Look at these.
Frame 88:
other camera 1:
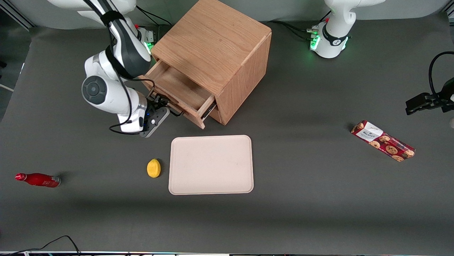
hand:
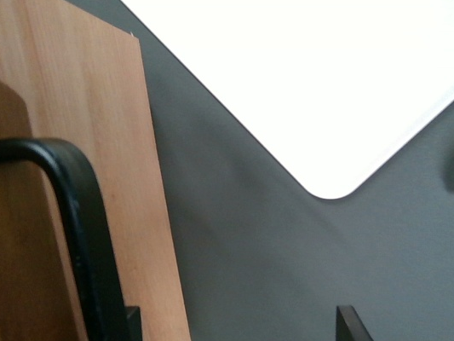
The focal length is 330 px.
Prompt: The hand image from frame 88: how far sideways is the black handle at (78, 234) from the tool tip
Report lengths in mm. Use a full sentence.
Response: Measured left/right from the fingertips, the black handle at (78, 234) sits 45 millimetres left.

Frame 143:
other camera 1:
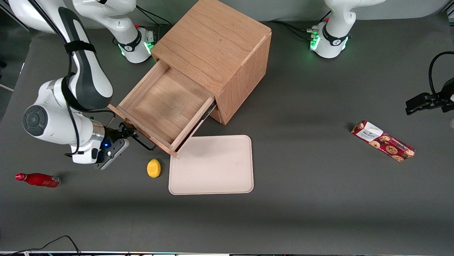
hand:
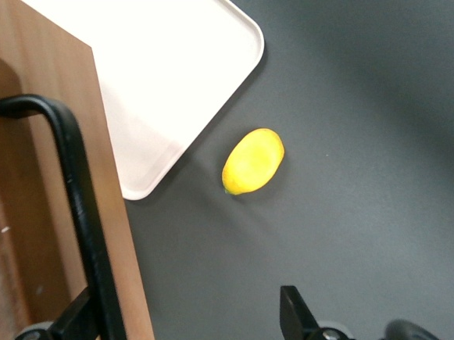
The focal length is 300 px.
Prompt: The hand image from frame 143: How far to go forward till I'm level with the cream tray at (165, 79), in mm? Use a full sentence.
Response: Along the tool axis, the cream tray at (165, 79) sits beyond the tool tip by 246 millimetres.

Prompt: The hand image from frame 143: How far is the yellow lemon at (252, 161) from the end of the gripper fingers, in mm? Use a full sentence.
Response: Measured at the fingertips, my distance to the yellow lemon at (252, 161) is 205 millimetres.

